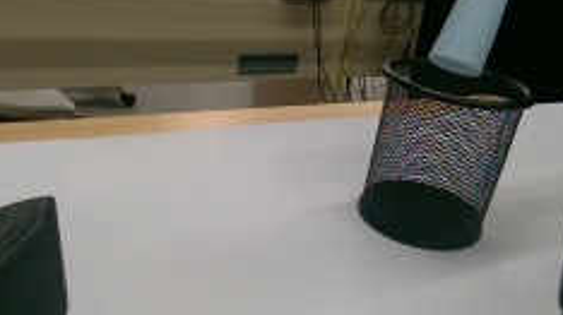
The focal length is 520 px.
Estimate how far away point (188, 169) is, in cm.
38.5
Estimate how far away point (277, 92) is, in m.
2.035
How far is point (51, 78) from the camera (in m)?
1.390
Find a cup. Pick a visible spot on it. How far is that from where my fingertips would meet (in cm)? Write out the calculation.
Where the fingertips would meet: at (302, 217), depth ≈ 11.4 cm
Cup: at (451, 114), depth ≈ 28.2 cm
Forward = object depth − fingertip depth = 28.2 − 11.4 = 16.8 cm
Right of the fingertips ≈ 9.5 cm
Down from the fingertips ≈ -4.5 cm
Straight-line distance = √(forward² + right² + down²) = √(16.8² + 9.5² + (-4.5)²) = 19.8 cm
